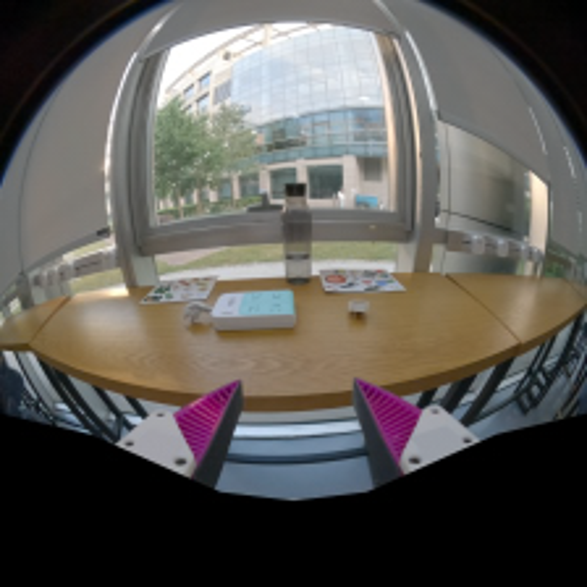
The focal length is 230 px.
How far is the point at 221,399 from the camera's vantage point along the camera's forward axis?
11.8cm

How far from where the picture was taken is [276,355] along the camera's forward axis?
350 mm

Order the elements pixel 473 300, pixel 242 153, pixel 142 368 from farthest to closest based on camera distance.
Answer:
pixel 242 153 → pixel 473 300 → pixel 142 368

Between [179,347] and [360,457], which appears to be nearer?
[179,347]

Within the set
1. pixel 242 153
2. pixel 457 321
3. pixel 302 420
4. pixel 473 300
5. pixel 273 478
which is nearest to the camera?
pixel 457 321

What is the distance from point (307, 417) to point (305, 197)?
117.5cm

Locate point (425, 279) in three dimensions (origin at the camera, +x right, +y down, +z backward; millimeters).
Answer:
(388, -40, -596)

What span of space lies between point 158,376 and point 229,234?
463 millimetres

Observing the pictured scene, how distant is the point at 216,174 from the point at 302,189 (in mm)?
322

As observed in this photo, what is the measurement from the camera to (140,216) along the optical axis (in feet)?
1.977

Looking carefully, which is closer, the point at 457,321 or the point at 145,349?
the point at 145,349

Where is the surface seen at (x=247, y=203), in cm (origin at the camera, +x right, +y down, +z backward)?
(-14.4, -27.9, -66.5)

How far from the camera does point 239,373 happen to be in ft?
1.030

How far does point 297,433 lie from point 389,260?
985 mm

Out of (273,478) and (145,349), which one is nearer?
(145,349)

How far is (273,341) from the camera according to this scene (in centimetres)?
38.0

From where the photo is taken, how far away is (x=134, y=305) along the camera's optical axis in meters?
0.517

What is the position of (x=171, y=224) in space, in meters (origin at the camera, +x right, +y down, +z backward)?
(-0.398, -0.224, -0.647)

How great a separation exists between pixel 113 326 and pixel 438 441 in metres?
0.610

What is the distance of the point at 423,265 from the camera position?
64.1cm

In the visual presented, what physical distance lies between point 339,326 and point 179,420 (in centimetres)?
35.5

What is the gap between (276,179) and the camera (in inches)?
25.22

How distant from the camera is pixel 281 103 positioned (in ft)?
1.728
